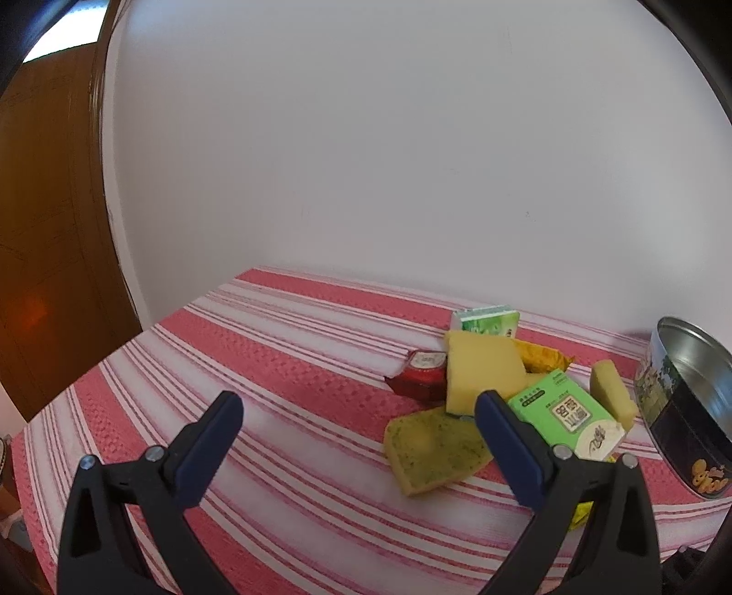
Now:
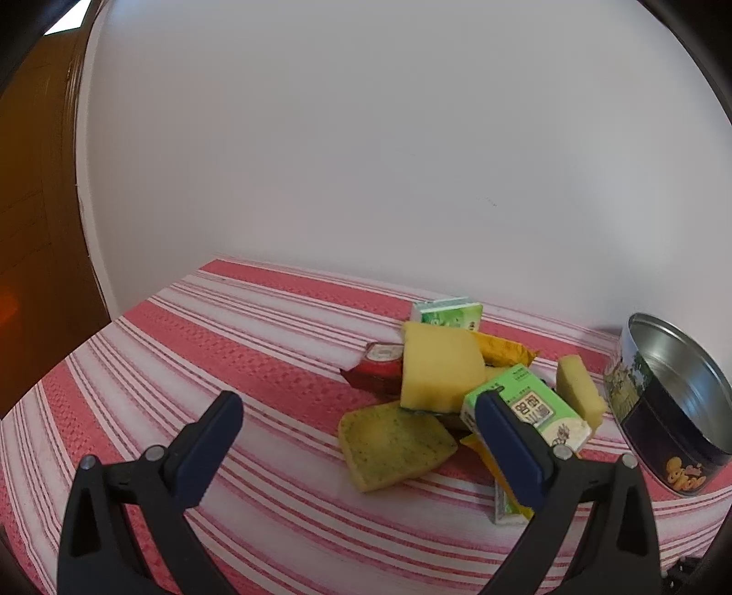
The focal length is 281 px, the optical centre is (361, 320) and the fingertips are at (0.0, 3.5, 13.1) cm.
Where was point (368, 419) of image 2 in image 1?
[414, 425]
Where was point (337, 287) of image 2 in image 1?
[376, 296]
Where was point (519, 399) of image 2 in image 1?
[559, 403]
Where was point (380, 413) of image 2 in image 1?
[426, 419]
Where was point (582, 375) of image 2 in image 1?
[614, 380]
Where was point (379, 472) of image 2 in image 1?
[425, 476]
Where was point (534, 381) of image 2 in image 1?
[571, 386]
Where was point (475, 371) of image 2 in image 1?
[515, 377]
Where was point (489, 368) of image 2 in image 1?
[529, 374]
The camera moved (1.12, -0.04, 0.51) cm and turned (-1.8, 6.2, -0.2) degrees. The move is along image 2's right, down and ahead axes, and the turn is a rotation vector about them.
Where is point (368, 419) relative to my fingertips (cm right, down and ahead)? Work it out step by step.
In image 1: (414, 425)
Lens distortion: too large to triangulate
Estimated depth ≈ 18.2 cm
Right of the camera ≈ 0.5 cm
Down from the camera ≈ 6.7 cm
Offset = (right, down, depth) − fingertips = (0.5, 6.7, 18.2) − (0.0, 3.5, 13.1) = (0.5, 3.2, 5.1) cm
Would the fingertips close on that exact spot? no
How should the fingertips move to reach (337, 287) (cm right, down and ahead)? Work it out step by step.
In image 1: (376, 296)
Lens distortion: small
Without the rotation = (376, 296) rotated by (1.8, -6.2, 0.2) degrees = (346, 287)
Disparity in x = 346 − 337 = 9 px, too small to triangulate
Estimated depth ≈ 38.5 cm
Right of the camera = (x − centre x) × depth / focal length = (337 − 361) × 38.5 / 281 = -3.3 cm
Down from the camera = (y − centre y) × depth / focal length = (287 − 320) × 38.5 / 281 = -4.5 cm
Offset = (right, down, depth) − fingertips = (-3.3, -4.5, 38.5) − (0.0, 3.5, 13.1) = (-3.3, -8.0, 25.4) cm
Would the fingertips close on that exact spot? no
